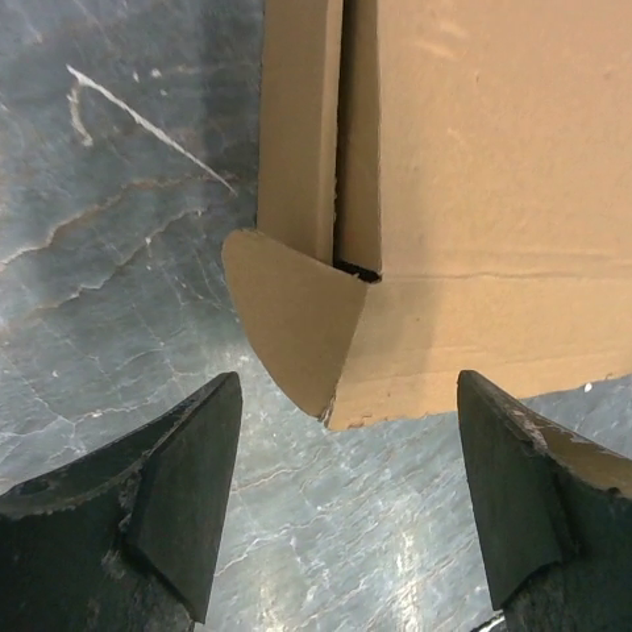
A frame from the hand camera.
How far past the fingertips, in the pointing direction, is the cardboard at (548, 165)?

72 mm

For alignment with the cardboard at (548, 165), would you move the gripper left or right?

Right

